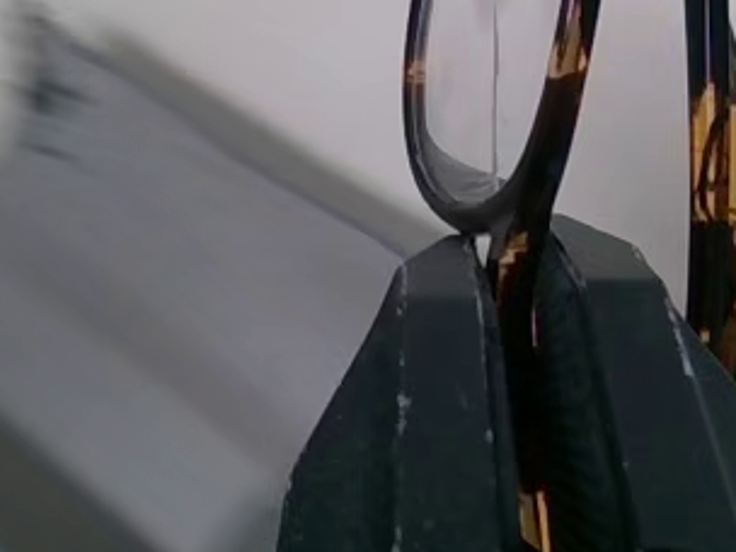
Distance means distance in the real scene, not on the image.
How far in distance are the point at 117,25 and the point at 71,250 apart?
0.084 meters

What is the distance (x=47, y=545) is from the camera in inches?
9.06

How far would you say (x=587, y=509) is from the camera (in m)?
0.067

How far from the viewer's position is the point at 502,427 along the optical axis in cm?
6.7

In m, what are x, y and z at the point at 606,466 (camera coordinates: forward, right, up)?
(0.064, 0.016, -0.013)

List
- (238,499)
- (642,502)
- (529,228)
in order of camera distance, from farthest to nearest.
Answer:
(238,499)
(529,228)
(642,502)

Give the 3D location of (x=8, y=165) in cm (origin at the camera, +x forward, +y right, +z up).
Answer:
(28.8, -10.7, 3.3)

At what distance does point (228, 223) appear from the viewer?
26.8cm

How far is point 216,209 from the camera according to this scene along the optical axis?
27.1 cm

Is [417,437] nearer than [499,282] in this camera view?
Yes

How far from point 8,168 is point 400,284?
23.6cm

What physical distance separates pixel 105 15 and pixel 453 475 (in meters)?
0.284

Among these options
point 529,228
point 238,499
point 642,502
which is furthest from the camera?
point 238,499

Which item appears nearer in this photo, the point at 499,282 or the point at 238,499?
the point at 499,282

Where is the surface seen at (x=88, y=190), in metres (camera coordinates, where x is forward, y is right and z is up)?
(0.280, -0.081, 0.025)

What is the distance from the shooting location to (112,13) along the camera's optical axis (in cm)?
31.3

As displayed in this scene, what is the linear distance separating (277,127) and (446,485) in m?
0.228

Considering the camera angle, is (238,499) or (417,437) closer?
(417,437)

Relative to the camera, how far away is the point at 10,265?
0.889 ft

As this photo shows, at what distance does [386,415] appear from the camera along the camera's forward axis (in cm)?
6.9

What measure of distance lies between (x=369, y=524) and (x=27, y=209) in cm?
24.0

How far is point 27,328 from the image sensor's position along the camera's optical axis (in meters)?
0.260

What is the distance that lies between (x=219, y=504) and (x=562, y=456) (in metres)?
0.169
